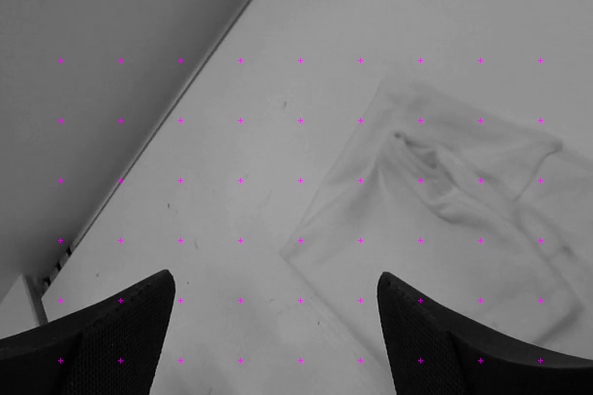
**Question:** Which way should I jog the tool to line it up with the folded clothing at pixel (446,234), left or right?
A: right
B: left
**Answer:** A

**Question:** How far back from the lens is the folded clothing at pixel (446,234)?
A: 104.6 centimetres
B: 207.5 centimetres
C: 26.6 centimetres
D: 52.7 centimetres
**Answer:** C

